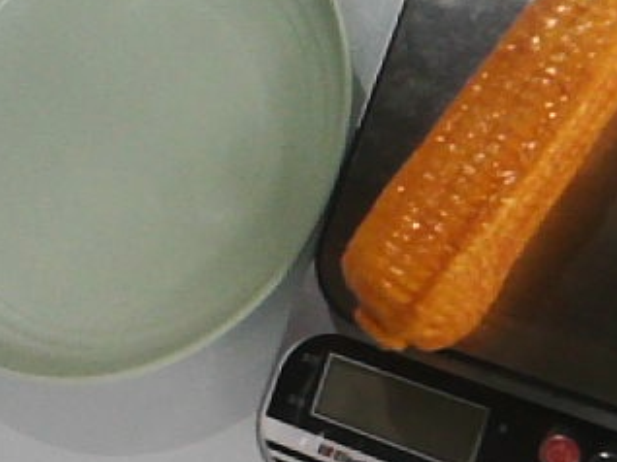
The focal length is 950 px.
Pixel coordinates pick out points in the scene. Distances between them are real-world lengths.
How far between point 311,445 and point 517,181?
111 millimetres

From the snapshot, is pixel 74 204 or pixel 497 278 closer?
pixel 497 278

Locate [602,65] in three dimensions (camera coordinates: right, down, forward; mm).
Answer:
(78, -44, 255)

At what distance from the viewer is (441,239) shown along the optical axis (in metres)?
0.252

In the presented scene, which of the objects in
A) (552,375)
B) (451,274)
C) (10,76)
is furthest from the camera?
(10,76)

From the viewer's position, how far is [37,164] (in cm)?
37.1

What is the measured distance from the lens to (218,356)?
0.342 m

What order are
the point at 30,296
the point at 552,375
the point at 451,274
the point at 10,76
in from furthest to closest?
1. the point at 10,76
2. the point at 30,296
3. the point at 552,375
4. the point at 451,274

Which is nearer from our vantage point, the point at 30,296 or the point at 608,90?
the point at 608,90

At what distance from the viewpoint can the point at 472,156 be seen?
10.07 inches

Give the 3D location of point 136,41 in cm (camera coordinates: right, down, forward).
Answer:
(-6.6, -7.2, 37.2)

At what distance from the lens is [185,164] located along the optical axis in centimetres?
35.4

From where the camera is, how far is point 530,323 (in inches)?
11.03

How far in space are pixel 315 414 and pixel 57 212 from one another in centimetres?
13.1

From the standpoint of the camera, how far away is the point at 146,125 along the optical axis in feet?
1.189

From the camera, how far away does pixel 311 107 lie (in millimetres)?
342

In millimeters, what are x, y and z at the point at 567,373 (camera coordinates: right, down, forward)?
(75, 41, 274)

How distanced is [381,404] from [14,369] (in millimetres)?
128

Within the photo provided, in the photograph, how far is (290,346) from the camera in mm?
313

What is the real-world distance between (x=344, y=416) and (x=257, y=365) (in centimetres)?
4.7

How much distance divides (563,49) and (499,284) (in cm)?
6.6

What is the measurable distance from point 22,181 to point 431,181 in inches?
7.19

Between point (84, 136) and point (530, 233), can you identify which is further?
point (84, 136)
